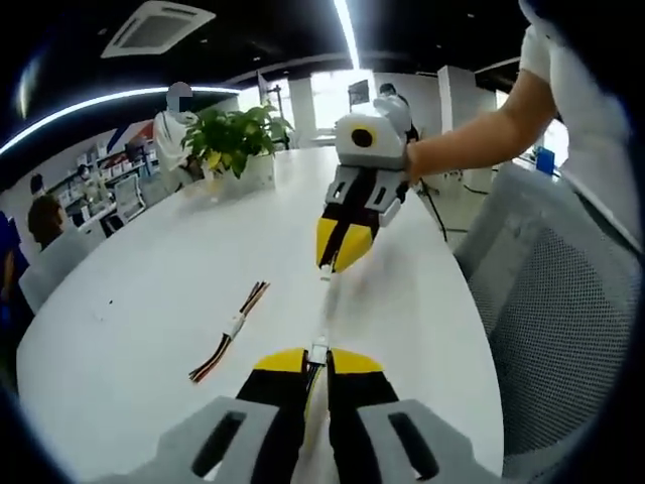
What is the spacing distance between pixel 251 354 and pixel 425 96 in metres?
5.779

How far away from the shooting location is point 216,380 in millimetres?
160

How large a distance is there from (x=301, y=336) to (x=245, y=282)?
0.125m

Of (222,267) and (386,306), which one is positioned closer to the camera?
(386,306)

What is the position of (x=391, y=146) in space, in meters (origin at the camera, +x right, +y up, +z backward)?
(0.072, 0.105, -0.188)

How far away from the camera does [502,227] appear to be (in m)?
0.213

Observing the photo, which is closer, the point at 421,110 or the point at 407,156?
the point at 407,156

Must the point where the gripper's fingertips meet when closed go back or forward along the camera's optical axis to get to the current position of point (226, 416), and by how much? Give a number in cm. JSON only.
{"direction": "back", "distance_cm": 8.0}

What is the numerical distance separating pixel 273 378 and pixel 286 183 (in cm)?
71.7

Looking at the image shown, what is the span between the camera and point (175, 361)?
174mm

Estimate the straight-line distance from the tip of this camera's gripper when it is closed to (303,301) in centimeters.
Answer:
12.2

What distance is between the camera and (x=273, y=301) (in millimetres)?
249

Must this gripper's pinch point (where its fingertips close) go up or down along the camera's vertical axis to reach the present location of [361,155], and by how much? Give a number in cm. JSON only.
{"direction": "up", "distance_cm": 15.3}

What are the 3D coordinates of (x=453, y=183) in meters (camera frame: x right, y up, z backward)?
(2.387, 1.221, -3.152)

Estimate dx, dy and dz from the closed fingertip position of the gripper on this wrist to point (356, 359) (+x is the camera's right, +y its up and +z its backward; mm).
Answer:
(20, -1, 33)

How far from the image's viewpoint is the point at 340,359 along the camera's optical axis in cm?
9.5

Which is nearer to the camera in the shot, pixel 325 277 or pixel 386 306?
pixel 325 277

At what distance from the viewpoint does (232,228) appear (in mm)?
446

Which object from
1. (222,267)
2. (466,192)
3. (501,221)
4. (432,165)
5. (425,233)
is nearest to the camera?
(501,221)

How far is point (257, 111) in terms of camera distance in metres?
0.548

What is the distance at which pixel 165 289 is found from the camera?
0.282 m

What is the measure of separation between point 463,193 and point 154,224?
3.631 metres

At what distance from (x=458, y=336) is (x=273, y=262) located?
26.8 centimetres

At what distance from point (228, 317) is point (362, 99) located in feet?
9.717

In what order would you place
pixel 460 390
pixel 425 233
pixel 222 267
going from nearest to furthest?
pixel 460 390 → pixel 222 267 → pixel 425 233

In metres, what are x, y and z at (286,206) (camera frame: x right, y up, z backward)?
(-0.083, 0.111, -0.518)

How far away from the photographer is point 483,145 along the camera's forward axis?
0.220 m
